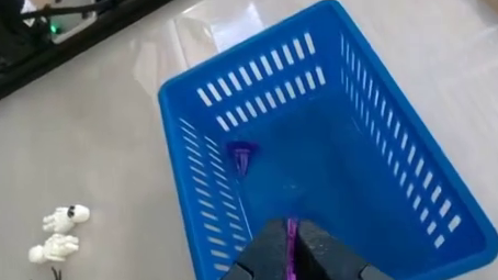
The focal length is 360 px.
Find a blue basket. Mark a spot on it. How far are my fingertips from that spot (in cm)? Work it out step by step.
Where the fingertips would meet: pixel (298, 238), depth ≈ 10.9 cm
Blue basket: pixel (295, 92), depth ≈ 23.4 cm
Forward = object depth − fingertip depth = 23.4 − 10.9 = 12.5 cm
Right of the fingertips ≈ 1.0 cm
Down from the fingertips ≈ -7.4 cm
Total distance = √(forward² + right² + down²) = √(12.5² + 1.0² + (-7.4)²) = 14.6 cm
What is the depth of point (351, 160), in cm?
21.2
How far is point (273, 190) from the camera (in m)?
0.221
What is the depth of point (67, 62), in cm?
36.0
